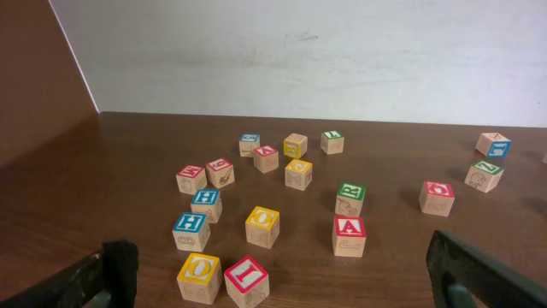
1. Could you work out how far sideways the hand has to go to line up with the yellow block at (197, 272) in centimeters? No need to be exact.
7 left
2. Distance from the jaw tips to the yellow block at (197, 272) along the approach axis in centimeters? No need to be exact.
11
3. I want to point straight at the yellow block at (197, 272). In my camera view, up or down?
down
